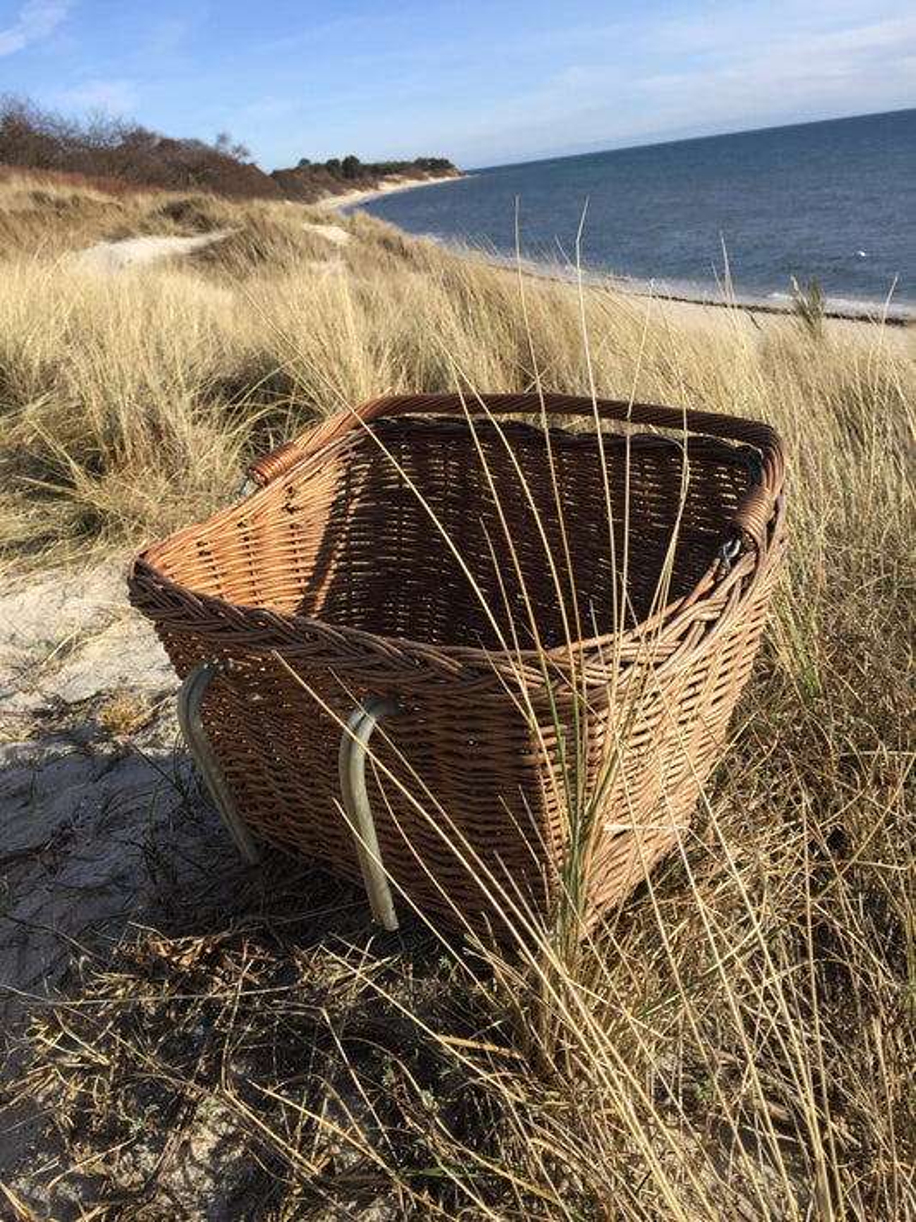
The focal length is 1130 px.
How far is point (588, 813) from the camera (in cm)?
60.3
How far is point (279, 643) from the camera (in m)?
0.62
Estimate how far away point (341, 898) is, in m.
0.79
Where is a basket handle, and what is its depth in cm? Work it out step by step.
Pixel: (557, 404)
Edges: (258, 461), (784, 451)
Span in the image = sqrt((784 - 258)**2 + (461 - 451)**2) = 526 px
Actual span ~ 37.8 cm
Distance = focal length * actual span / span in the image = 1130 * 37.8 / 526 = 81.2 cm
